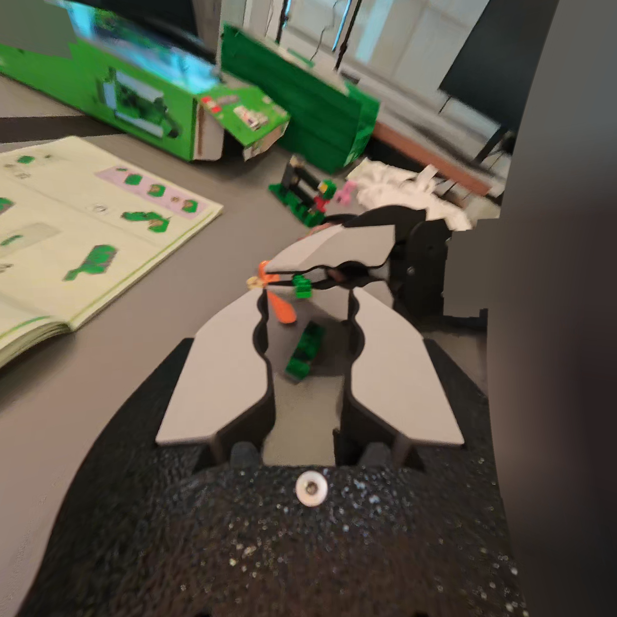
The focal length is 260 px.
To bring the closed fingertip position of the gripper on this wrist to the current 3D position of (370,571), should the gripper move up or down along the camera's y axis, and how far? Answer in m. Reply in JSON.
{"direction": "down", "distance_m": 0.050}

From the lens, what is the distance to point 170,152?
34.7 centimetres

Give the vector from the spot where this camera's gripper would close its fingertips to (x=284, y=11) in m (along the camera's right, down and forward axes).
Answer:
(-0.124, -1.503, 1.174)

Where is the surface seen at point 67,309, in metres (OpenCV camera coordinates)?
(-0.154, 0.001, 0.166)

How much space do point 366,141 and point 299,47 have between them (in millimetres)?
3939

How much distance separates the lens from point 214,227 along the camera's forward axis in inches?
11.07

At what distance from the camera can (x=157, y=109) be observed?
1.028 feet

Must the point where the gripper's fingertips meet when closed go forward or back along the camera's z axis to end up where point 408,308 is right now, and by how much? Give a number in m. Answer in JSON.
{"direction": "forward", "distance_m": 0.050}

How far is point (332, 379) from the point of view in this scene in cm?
21.1

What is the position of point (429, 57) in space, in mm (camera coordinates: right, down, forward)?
(1393, -2887, 2980)

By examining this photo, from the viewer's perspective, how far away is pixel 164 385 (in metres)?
0.07

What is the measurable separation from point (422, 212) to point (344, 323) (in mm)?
121

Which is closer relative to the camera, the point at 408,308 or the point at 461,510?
the point at 461,510

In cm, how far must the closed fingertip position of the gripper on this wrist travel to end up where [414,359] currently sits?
7.3

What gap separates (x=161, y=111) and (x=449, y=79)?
264.1cm

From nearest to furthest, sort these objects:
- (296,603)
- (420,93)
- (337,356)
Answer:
(296,603), (337,356), (420,93)

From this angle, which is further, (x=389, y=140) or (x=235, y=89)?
(x=389, y=140)

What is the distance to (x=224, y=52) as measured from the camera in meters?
0.46

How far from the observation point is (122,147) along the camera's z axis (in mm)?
312

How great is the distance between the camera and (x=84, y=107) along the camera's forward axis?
327mm

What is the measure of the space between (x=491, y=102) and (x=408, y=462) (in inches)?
114.06

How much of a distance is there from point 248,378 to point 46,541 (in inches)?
4.73

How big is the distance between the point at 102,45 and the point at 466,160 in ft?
2.76

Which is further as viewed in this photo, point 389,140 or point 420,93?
point 420,93

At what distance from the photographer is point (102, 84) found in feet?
1.01

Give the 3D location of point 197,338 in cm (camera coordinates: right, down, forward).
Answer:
(-4.0, 1.1, 9.3)

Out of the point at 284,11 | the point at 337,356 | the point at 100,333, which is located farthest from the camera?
the point at 284,11
